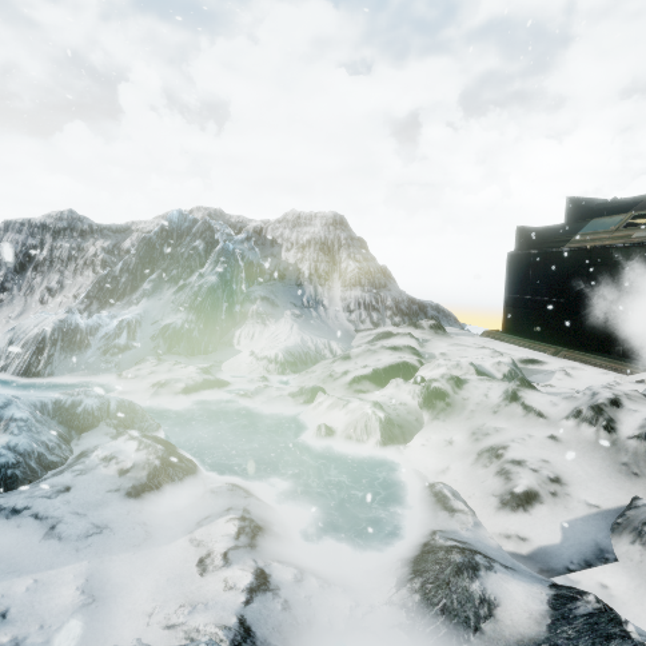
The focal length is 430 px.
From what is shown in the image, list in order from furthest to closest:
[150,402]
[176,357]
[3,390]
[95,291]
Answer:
1. [95,291]
2. [176,357]
3. [3,390]
4. [150,402]

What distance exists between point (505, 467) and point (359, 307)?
10.9 meters

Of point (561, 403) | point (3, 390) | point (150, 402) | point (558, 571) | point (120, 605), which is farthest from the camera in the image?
point (3, 390)

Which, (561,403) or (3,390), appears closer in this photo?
(561,403)

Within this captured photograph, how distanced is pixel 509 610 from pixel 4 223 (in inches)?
880

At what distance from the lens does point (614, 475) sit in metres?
5.34

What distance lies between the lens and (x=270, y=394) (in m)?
9.50

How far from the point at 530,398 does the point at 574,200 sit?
1103cm

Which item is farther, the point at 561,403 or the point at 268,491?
the point at 561,403

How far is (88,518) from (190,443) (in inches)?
117

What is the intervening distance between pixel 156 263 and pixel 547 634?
15.8 metres

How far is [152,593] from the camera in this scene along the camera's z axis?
3.73m

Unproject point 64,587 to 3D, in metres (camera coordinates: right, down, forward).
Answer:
(-2.19, 2.23, 3.68)

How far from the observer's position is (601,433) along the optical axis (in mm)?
5886

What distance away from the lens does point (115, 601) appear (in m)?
3.63

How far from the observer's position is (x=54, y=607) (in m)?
3.46

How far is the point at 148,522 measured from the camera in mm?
4716

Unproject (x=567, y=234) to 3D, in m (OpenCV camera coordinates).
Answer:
(7.35, -2.71, 13.01)

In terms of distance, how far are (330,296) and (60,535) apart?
43.2 ft

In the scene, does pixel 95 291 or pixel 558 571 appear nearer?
pixel 558 571

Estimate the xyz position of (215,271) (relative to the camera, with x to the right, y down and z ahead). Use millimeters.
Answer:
(-3969, -1919, 15452)

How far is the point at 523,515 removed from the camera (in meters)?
4.96

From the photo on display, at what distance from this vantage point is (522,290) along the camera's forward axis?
13.9 m
